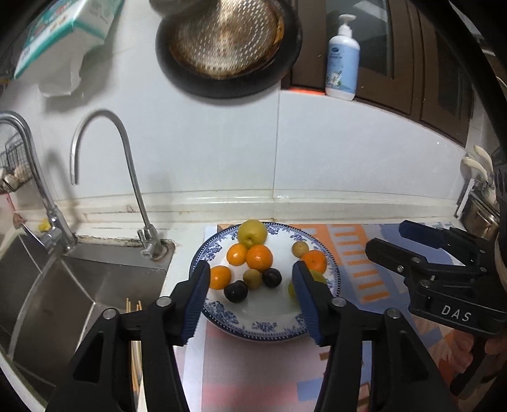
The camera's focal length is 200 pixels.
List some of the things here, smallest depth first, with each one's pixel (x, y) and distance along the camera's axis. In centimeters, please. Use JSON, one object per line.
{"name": "blue and white plate", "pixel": [266, 314], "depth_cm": 21.9}
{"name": "black frying pan", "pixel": [251, 80], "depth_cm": 22.9}
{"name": "orange fruit", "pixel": [220, 277], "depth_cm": 24.0}
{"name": "small brown-green fruit", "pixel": [252, 278], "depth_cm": 24.4}
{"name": "orange fruit", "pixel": [315, 260], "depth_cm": 25.5}
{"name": "orange fruit", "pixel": [259, 257], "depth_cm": 26.1}
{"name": "orange fruit", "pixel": [236, 255], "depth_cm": 27.4}
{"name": "silver faucet", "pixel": [153, 248], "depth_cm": 28.8}
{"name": "small brown-green fruit", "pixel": [299, 248], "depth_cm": 29.4}

